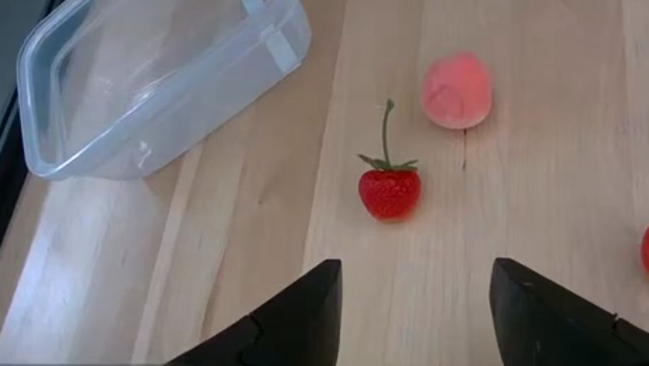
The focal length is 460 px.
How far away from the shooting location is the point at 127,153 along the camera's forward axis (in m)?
0.261

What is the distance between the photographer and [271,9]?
0.218m

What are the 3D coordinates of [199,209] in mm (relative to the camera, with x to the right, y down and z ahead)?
(-67, 15, 260)

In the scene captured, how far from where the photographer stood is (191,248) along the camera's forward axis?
253 millimetres

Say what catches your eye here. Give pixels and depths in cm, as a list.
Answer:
- pink fruit (457, 89): 18.8 cm
- strawberry (390, 192): 19.3 cm

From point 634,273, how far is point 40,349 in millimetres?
308

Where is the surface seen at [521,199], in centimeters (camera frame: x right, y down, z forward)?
(8.1, 0.7, 17.9)

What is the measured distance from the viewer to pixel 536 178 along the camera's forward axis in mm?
180

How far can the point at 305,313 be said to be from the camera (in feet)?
0.250

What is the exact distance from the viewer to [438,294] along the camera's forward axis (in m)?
0.181

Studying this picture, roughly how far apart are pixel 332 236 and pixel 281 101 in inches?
3.53

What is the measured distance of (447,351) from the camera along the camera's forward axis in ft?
0.562

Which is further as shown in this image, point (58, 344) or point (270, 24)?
point (58, 344)

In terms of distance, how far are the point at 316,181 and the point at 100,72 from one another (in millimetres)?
194

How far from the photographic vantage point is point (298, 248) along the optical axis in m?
0.221

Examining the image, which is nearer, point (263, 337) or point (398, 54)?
point (263, 337)

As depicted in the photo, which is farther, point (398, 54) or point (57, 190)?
point (57, 190)

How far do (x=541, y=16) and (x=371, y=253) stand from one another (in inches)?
5.36
